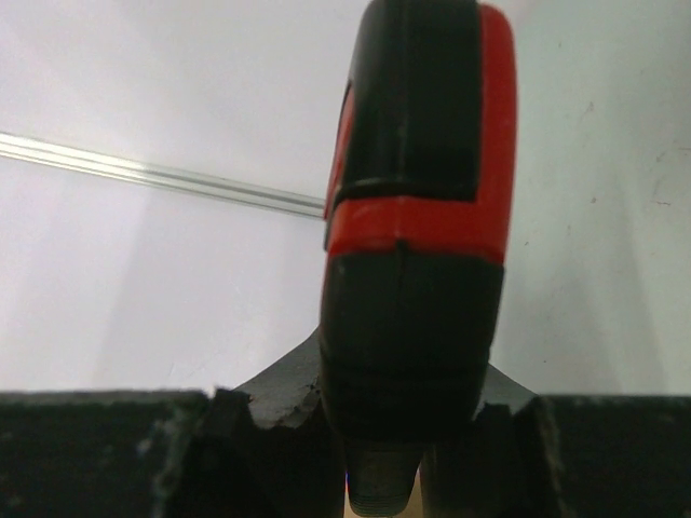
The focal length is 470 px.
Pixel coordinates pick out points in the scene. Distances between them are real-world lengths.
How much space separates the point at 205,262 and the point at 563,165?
644 millimetres

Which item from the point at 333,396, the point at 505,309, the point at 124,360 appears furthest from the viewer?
the point at 124,360

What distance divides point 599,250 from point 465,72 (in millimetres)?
267

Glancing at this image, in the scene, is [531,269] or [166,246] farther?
[166,246]

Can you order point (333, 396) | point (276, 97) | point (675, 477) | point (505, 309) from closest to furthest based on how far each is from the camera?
point (675, 477)
point (333, 396)
point (505, 309)
point (276, 97)

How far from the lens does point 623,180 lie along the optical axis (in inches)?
10.36

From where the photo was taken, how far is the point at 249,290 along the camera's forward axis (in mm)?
826

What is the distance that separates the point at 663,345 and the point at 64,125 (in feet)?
2.818

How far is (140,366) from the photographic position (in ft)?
2.474

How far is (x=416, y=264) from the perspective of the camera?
4.9 cm

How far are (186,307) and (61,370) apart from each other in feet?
0.648

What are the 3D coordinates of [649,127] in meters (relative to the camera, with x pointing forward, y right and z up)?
(0.249, 0.173, 0.075)

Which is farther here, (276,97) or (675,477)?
(276,97)

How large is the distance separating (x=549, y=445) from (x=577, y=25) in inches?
16.26

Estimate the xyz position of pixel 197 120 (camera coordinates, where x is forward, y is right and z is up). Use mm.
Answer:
(701, -216, 204)

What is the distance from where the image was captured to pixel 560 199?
1.075 ft

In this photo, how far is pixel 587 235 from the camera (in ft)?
0.946

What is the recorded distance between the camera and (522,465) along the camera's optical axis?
36 mm

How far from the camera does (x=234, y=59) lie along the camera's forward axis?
0.575 m

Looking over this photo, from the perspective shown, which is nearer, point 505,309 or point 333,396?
point 333,396

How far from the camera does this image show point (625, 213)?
25.7cm

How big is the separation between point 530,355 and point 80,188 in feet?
2.640

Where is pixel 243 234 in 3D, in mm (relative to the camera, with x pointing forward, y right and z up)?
(859, -182, 44)
